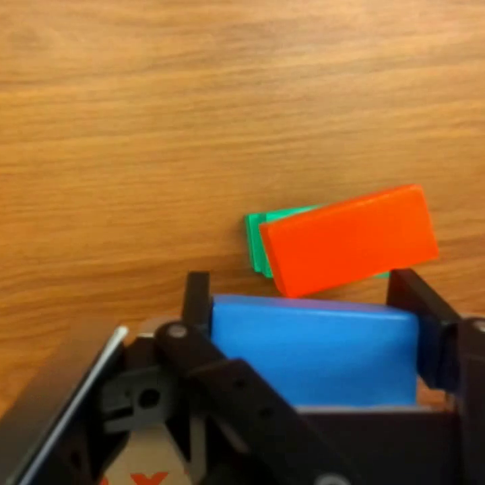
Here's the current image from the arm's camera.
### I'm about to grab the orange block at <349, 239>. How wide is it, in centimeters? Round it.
It's about 3 centimeters across.

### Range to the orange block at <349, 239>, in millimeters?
185 millimeters.

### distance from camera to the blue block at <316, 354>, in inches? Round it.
Roughly 6 inches.

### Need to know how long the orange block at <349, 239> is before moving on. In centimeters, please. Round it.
6 centimeters end to end.

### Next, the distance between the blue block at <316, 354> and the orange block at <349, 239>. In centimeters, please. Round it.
Around 6 centimeters, point to point.

